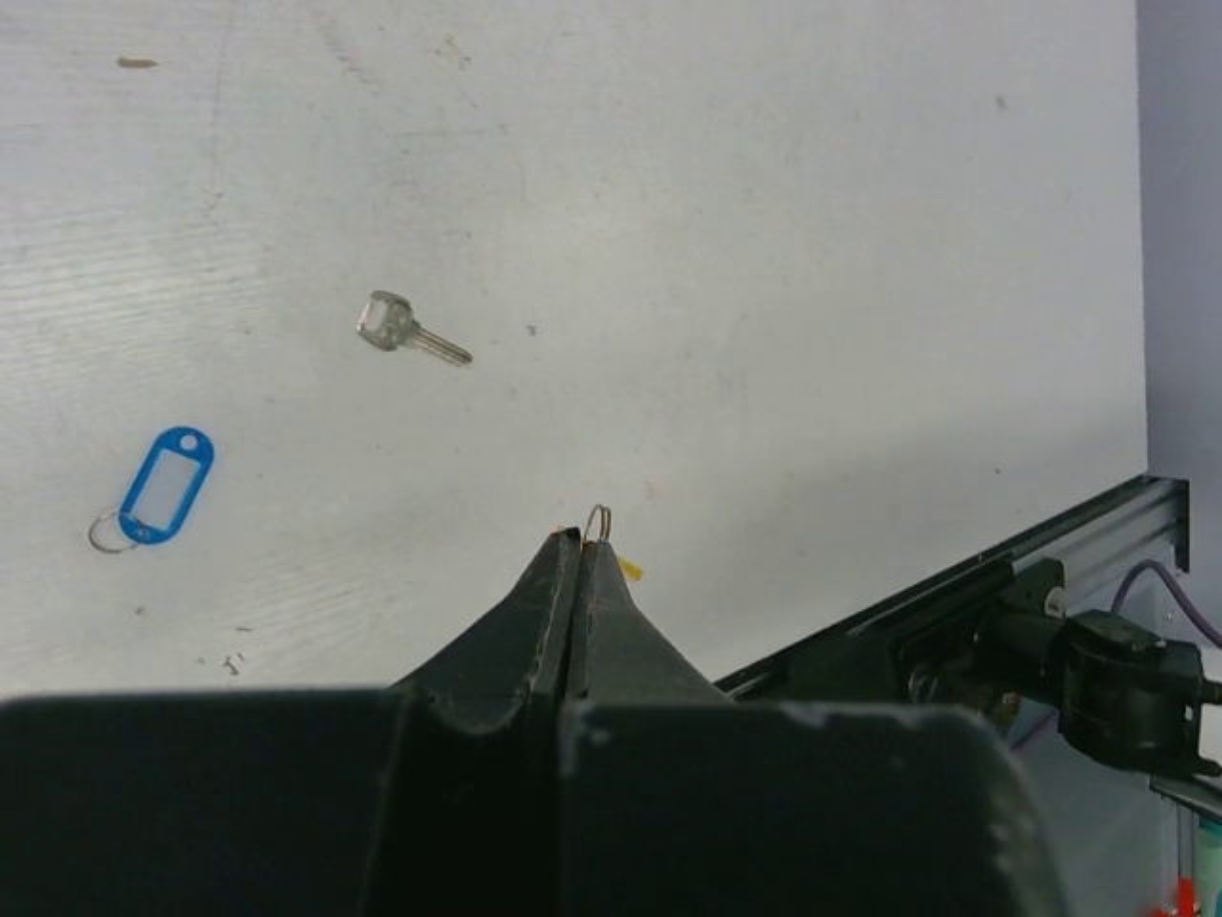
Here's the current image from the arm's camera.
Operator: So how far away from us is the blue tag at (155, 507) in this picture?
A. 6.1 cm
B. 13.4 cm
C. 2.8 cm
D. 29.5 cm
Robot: D
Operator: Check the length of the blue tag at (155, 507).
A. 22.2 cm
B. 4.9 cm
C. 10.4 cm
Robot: B
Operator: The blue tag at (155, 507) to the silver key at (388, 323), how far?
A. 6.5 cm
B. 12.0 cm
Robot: B
